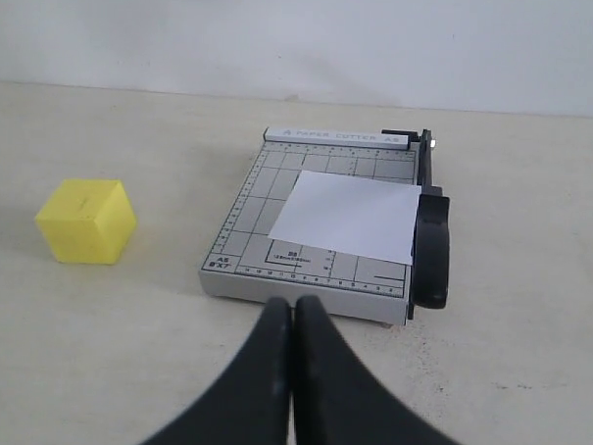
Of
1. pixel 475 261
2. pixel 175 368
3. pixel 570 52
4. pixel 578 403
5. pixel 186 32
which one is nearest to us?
pixel 578 403

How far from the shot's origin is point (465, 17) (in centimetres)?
56.1

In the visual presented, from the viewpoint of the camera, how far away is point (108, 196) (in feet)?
1.533

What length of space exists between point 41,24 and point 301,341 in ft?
2.623

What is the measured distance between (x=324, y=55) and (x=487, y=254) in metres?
0.342

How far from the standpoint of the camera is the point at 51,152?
2.117ft

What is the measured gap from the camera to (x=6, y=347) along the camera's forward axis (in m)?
0.421

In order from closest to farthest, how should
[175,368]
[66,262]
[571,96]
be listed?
[175,368] < [66,262] < [571,96]

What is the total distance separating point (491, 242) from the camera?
1.529 ft

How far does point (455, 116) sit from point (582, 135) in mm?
148

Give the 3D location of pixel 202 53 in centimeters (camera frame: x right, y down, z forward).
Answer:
(-13.5, -24.2, 68.3)

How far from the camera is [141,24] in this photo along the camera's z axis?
0.676 m

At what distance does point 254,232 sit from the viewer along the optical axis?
17.55 inches

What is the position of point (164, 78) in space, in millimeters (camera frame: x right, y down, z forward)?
(-202, -219, 731)

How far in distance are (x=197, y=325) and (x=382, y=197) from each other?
0.209 metres

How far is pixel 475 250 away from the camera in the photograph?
1.511ft

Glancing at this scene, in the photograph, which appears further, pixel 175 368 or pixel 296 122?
pixel 296 122

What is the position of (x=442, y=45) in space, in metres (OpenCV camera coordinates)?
(0.180, -0.218, 0.591)

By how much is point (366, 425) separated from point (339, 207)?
15.70 inches

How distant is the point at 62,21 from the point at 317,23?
1.265 ft

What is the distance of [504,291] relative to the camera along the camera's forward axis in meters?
0.423

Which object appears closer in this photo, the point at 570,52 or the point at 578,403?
the point at 578,403

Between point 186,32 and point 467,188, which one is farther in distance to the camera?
point 186,32
